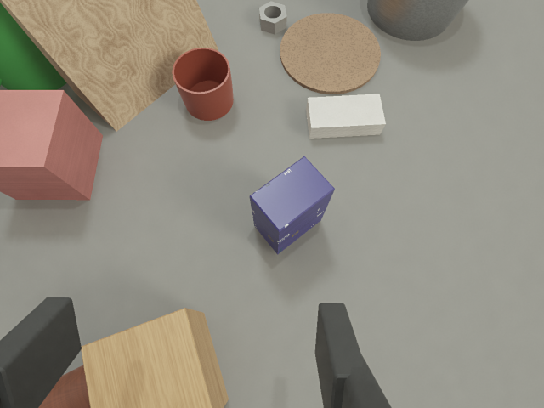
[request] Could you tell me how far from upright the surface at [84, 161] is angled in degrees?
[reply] 0 deg
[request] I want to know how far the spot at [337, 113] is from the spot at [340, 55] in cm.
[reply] 7.6 cm
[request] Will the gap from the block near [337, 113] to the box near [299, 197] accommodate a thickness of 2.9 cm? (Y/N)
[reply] Y
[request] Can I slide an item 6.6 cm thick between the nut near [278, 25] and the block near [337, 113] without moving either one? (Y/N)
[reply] Y
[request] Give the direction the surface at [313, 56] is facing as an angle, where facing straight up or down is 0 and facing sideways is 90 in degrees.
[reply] 0 deg
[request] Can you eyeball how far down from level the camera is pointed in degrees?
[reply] 70 deg
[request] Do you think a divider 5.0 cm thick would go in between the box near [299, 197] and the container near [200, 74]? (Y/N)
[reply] Y
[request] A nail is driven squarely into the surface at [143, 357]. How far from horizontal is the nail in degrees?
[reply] 90 deg
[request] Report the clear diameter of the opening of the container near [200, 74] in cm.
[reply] 4.4 cm
